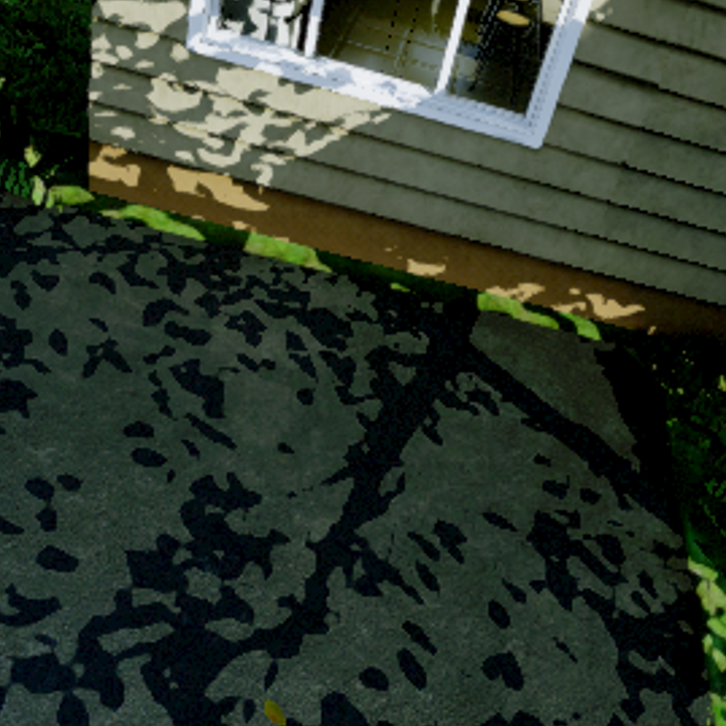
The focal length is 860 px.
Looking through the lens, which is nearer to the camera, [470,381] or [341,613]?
[341,613]

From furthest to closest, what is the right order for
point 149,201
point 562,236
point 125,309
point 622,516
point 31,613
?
point 149,201 > point 562,236 > point 125,309 > point 622,516 > point 31,613

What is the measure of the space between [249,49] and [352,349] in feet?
5.63

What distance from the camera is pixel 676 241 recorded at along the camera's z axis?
16.3 feet

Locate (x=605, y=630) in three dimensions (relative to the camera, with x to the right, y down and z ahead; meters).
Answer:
(1.07, 1.14, 3.78)

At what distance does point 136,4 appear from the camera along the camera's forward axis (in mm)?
4622

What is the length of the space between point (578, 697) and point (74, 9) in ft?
20.2

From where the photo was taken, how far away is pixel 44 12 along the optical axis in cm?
683

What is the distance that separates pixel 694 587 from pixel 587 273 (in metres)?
2.03

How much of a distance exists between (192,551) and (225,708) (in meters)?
0.65

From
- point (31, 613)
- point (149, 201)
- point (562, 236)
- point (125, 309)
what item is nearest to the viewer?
point (31, 613)

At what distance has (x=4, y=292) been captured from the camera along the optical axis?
4656mm

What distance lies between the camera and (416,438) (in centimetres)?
440

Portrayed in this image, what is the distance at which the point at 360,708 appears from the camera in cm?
340

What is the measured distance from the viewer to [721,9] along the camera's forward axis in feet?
13.3

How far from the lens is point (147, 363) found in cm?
447

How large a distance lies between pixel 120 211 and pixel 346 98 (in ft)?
5.11

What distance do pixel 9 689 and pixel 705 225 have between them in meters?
4.01

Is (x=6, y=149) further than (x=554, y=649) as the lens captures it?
Yes

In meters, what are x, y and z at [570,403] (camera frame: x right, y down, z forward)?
(1.18, 0.22, 4.78)

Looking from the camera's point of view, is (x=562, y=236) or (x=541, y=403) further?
(x=562, y=236)

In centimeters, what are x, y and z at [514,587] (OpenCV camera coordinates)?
(69, 96, 387)

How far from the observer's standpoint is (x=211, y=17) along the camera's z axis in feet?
15.1
